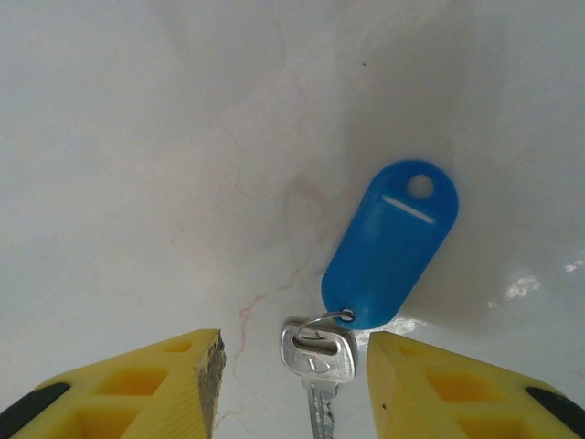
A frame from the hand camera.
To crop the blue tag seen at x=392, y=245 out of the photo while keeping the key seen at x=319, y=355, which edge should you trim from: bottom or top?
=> Top
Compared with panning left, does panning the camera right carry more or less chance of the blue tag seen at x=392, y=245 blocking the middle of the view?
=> More
